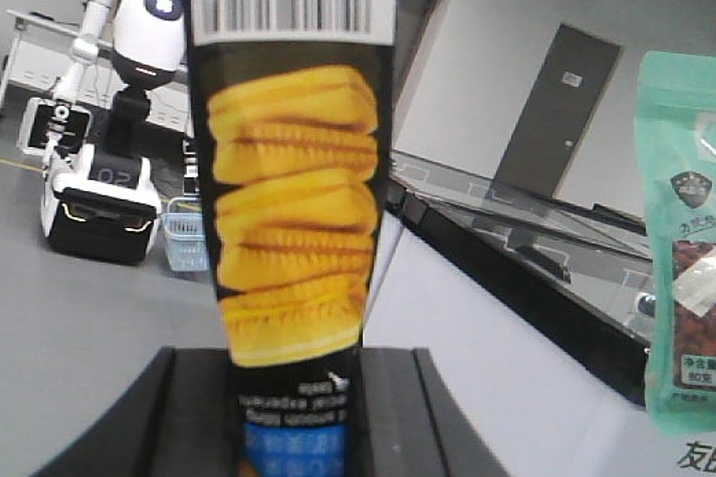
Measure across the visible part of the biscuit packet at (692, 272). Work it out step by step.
Physical size ≈ 17.5 cm
Endpoints: (692, 55), (692, 432)
Size in pixels = 432 - 55 = 377 px
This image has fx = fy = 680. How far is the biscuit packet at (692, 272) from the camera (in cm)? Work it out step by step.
Depth = focal length * physical size / size in pixels = 680 * 17.5 / 377 = 31.6 cm
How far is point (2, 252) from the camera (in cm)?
254.1
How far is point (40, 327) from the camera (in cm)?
212.6
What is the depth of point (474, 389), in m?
1.37
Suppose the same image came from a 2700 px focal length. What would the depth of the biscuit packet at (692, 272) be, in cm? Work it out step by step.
Depth = focal length * physical size / size in pixels = 2700 * 17.5 / 377 = 125.3 cm
